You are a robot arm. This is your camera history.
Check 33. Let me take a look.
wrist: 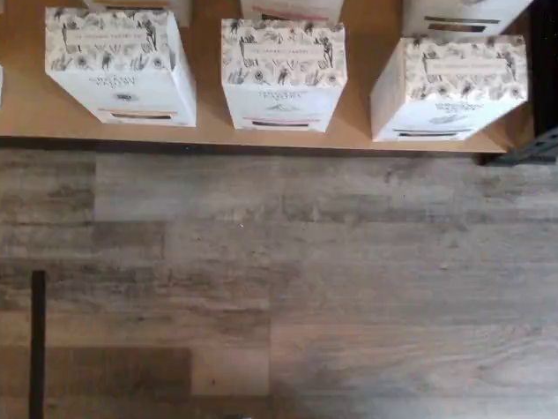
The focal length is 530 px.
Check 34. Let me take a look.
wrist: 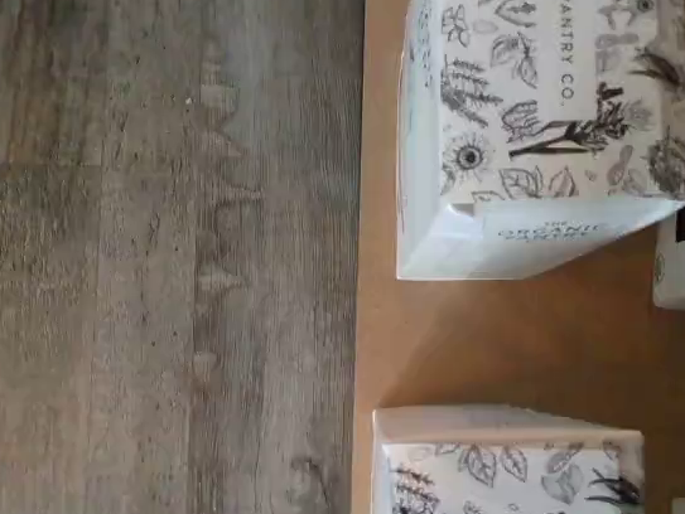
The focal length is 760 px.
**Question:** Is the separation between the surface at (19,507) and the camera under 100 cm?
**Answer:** yes

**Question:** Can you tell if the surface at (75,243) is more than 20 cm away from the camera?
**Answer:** yes

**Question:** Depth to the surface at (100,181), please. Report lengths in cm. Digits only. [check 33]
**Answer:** 75.7

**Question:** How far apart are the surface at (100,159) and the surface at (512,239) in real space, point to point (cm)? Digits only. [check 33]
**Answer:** 59.9

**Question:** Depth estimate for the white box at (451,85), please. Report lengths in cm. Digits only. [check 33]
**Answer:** 51.6

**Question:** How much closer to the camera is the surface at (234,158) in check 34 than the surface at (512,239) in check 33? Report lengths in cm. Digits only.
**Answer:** 30.3

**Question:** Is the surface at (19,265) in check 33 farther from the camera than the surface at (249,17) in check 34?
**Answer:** yes

